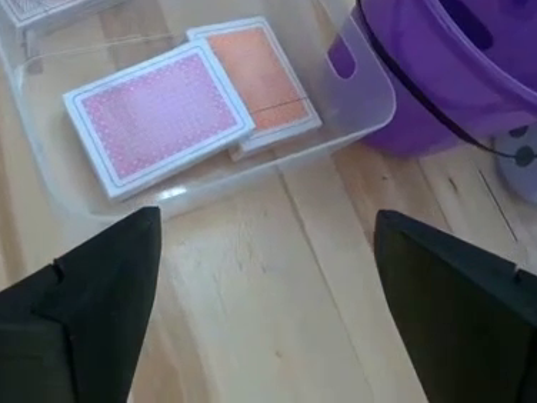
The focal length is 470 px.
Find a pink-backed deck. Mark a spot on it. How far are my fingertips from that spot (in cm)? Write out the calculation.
Where the fingertips would meet: at (270, 226), depth: about 10.9 cm
Pink-backed deck: at (162, 115), depth: about 26.4 cm
Ahead = object depth - fingertip depth = 26.4 - 10.9 = 15.5 cm
Right of the fingertips: about -4.6 cm
Down from the fingertips: about -3.7 cm
Distance = sqrt(ahead^2 + right^2 + down^2) = sqrt(15.5^2 + (-4.6)^2 + (-3.7)^2) = 16.6 cm
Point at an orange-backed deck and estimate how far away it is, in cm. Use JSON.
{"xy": [260, 82], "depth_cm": 31.2}
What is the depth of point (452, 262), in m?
0.077
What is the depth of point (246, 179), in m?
0.295
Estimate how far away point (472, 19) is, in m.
0.356
